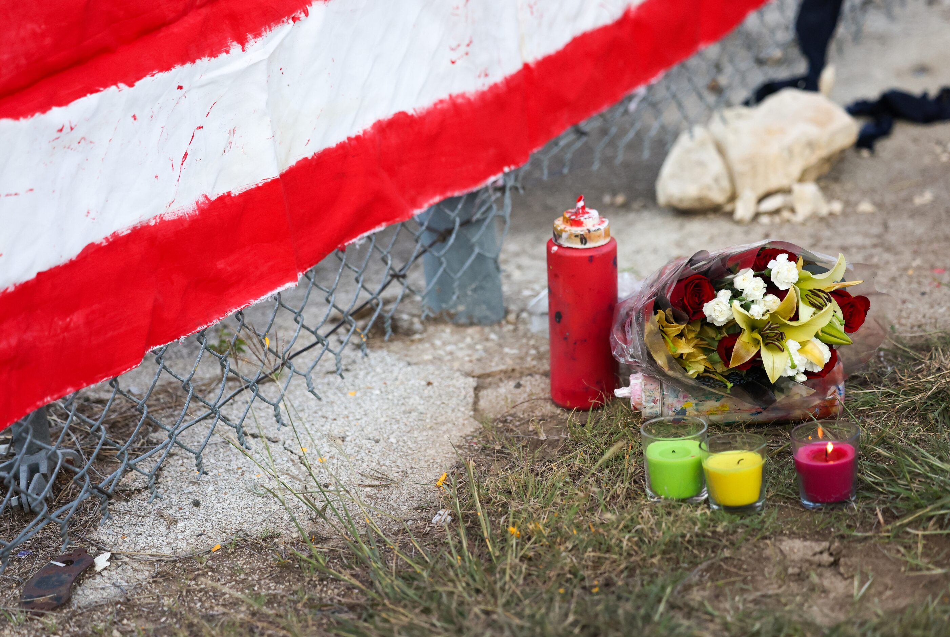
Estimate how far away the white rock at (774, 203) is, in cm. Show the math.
Edges: (756, 208), (791, 197)
Actual size ≈ 3.5 cm
Size in the image = √((791 - 756)² + (208 - 197)²) = 37 px
Focal length ≈ 3390 px
Distance from the camera = focal length × actual size / size in the image = 3390 × 3.5 / 37 = 320.7 cm
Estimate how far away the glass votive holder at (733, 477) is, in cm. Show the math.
Edges: (734, 432), (734, 512)
Actual size ≈ 6.1 cm
Size in the image = 512 - 432 = 80 px
Distance from the camera = focal length × actual size / size in the image = 3390 × 6.1 / 80 = 258.5 cm
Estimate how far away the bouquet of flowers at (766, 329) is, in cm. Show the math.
Edges: (626, 298), (871, 355)
Actual size ≈ 19.9 cm
Size in the image = √((871 - 626)² + (355 - 298)²) = 252 px
Distance from the camera = focal length × actual size / size in the image = 3390 × 19.9 / 252 = 267.7 cm
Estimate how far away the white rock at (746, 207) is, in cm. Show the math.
Edges: (747, 187), (743, 223)
Actual size ≈ 3.4 cm
Size in the image = √((747 - 743)² + (223 - 187)²) = 36 px
Distance from the camera = focal length × actual size / size in the image = 3390 × 3.4 / 36 = 320.2 cm
